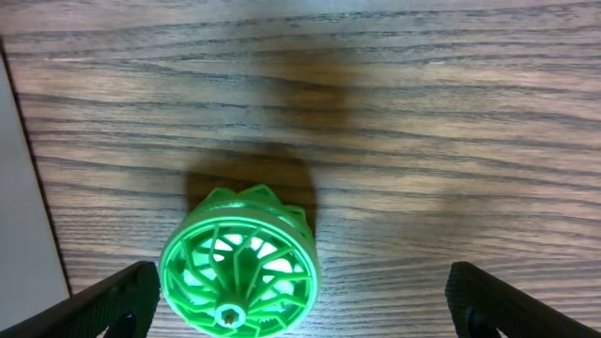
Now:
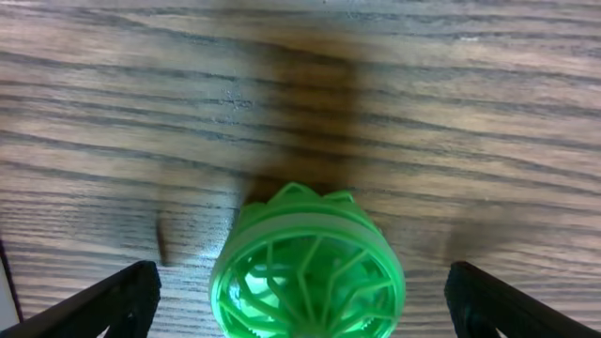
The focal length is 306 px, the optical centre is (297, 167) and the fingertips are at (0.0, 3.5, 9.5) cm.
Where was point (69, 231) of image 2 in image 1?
[115, 238]
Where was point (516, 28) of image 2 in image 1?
[475, 52]
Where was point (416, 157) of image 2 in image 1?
[401, 161]
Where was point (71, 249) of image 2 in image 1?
[117, 253]
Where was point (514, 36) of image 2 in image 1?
[473, 58]
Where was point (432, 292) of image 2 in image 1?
[425, 277]
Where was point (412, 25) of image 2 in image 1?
[388, 55]
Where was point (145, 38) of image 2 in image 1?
[173, 80]
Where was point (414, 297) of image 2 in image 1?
[409, 282]
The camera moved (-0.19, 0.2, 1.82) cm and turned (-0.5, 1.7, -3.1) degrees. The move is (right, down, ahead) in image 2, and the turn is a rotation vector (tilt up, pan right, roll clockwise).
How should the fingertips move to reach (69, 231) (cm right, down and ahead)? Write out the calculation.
In image 1: (115, 238)
Lens distortion: small
Corrected for the turn = (115, 238) rotated by (0.5, -1.7, 3.1) degrees = (99, 226)
Shift in x = 99 − 69 = 30 px
Pixels from centre = 99 − 297 = -198 px
Depth = (focal length × move right − pixels from centre × move ahead) ÷ shift = (306 × (-0.19) − (-198) × 1.82) ÷ 30 = (-58.14 − (-360.36)) ÷ 30 = 302.22 ÷ 30 = 10.1 cm
Right of the camera = (x − centre x) × depth ÷ focal length = (69 − 297) × 10.1 ÷ 306 = -7.5 cm
Down from the camera = (y − centre y) × depth ÷ focal length = (231 − 167) × 10.1 ÷ 306 = 2.1 cm
Offset = (right, down, depth) − fingertips = (-7.5, 2.1, 10.1) − (0.0, 3.5, 9.5) = (-7.5, -1.4, 0.6) cm
Between the fingers? no
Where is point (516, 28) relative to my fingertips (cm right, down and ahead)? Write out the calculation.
In image 1: (475, 52)
Lens distortion: small
Corrected for the turn = (475, 52) rotated by (0.5, -1.7, 3.1) degrees = (469, 60)
Shift in x = 469 − 516 = -47 px
Pixels from centre = 469 − 297 = 172 px
Depth = (focal length × move right − pixels from centre × move ahead) ÷ shift = (306 × (-0.19) − 172 × 1.82) ÷ (-47) = (-58.14 − 313.04) ÷ (-47) = -371.18 ÷ (-47) = 7.9 cm
Right of the camera = (x − centre x) × depth ÷ focal length = (516 − 297) × 7.9 ÷ 306 = 5.7 cm
Down from the camera = (y − centre y) × depth ÷ focal length = (28 − 167) × 7.9 ÷ 306 = -3.6 cm
Offset = (right, down, depth) − fingertips = (5.7, -3.6, 7.9) − (0.0, 3.5, 9.5) = (5.7, -7.1, -1.6) cm
Between the fingers? no
